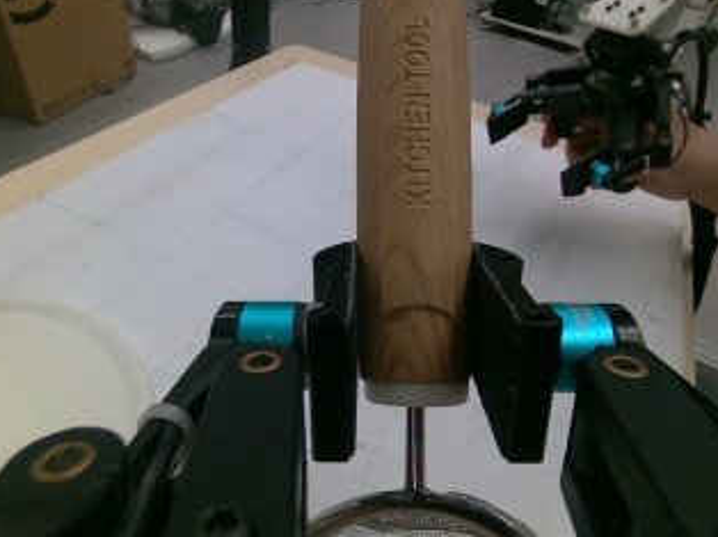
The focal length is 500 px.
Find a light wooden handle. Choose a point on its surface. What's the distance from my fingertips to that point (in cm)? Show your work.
Where the fingertips would meet: pixel (408, 295), depth ≈ 11.4 cm
Light wooden handle: pixel (415, 236), depth ≈ 9.8 cm
Forward = object depth − fingertip depth = 9.8 − 11.4 = -1.6 cm
Right of the fingertips ≈ 0.0 cm
Down from the fingertips ≈ -1.3 cm
Distance = √(forward² + right² + down²) = √((-1.6)² + 0.0² + (-1.3)²) = 2.1 cm
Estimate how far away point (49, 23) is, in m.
1.593
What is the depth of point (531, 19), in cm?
300.8
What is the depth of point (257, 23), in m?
1.395
